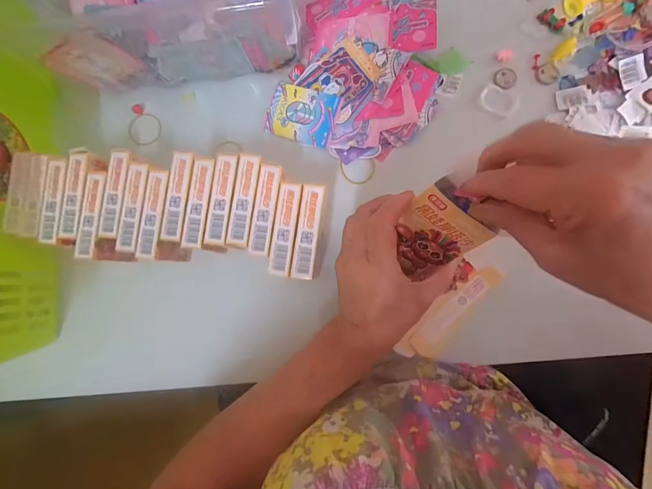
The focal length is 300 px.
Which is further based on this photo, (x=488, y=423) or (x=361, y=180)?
(x=361, y=180)

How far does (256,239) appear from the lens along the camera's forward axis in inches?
11.30

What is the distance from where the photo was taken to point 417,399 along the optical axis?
25.0cm

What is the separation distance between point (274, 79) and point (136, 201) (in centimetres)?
21.1

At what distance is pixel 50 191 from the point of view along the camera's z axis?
1.009 ft

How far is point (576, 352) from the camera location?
315mm

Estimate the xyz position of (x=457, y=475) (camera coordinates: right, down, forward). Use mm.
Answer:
(86, 151, 197)

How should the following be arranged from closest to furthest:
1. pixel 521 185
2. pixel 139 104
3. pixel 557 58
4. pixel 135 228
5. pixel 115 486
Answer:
pixel 521 185, pixel 135 228, pixel 557 58, pixel 139 104, pixel 115 486

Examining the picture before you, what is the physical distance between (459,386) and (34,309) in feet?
1.504

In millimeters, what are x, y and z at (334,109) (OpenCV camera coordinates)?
(10, -156, 349)

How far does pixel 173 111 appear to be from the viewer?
379mm

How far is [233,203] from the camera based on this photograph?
0.293 meters

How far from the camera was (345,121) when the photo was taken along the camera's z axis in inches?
13.70

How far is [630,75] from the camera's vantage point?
31.7cm

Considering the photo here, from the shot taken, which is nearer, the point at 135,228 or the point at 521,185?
the point at 521,185

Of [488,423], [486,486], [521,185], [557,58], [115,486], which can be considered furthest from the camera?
[115,486]

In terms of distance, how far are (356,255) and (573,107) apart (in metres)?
0.305

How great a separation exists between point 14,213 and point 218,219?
210 millimetres

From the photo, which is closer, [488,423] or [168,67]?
[488,423]

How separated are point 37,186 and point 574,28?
1.968 ft

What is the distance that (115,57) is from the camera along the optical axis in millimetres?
331

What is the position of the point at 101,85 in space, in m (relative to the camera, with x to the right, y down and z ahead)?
(-0.272, -0.193, 0.368)

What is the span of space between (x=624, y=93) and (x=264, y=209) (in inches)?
15.57
